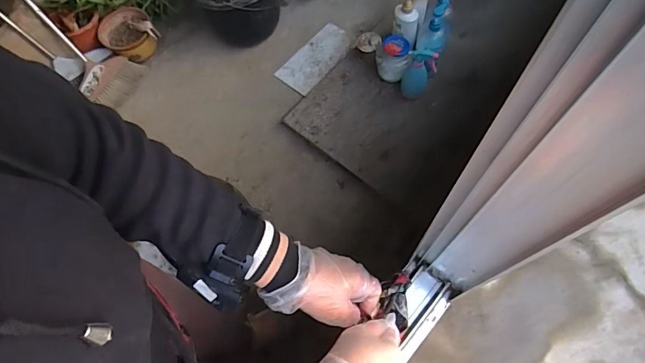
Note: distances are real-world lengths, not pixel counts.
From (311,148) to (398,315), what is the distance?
0.891m

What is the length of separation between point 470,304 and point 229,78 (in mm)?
1098

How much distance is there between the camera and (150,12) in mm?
1499

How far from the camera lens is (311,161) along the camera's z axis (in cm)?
130.1

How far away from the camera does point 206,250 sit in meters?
0.359

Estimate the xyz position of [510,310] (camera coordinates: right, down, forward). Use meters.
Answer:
(0.534, 0.365, 1.151)

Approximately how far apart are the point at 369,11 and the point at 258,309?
3.582 ft

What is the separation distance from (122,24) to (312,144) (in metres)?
0.807

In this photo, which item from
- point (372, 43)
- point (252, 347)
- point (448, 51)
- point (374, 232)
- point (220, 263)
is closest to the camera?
point (220, 263)

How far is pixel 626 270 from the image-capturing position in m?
1.167

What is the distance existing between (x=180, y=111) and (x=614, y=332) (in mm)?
1476

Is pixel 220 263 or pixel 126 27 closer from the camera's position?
pixel 220 263

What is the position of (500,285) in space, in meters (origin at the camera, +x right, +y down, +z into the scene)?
(0.522, 0.306, 1.195)

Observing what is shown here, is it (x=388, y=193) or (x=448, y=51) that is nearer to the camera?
(x=388, y=193)

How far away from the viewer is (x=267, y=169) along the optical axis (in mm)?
1327

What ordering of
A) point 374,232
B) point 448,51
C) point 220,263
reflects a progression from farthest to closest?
point 448,51 > point 374,232 > point 220,263

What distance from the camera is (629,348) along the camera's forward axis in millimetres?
1093

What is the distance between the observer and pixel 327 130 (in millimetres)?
1307

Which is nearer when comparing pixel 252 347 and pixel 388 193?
pixel 252 347

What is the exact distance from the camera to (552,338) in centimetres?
111.4

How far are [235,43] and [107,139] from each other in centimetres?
131.0

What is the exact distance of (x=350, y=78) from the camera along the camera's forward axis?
134.5 centimetres

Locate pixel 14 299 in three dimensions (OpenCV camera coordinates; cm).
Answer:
(-12.3, 4.7, 16.3)
